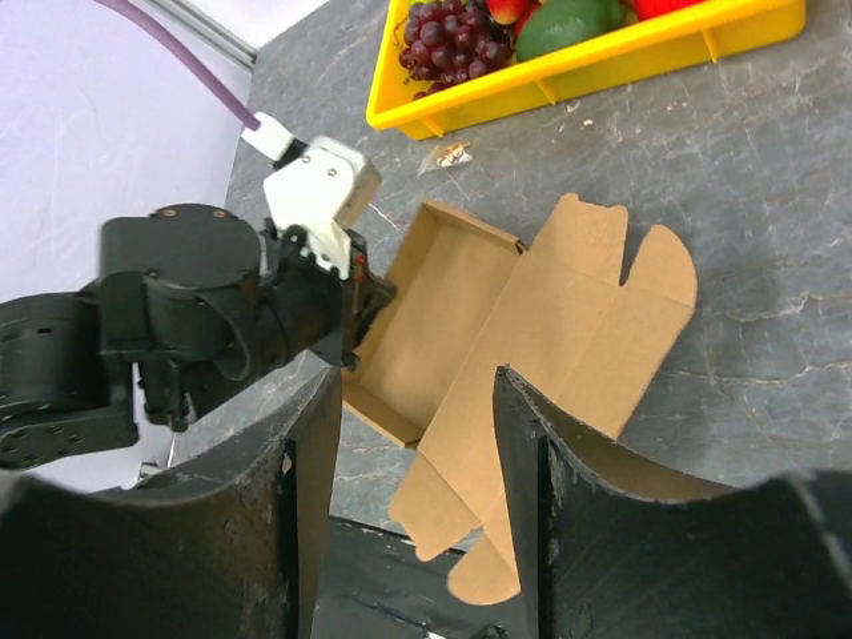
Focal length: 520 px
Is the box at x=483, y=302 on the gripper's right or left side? Right
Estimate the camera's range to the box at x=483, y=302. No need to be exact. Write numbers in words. Forty-four centimetres
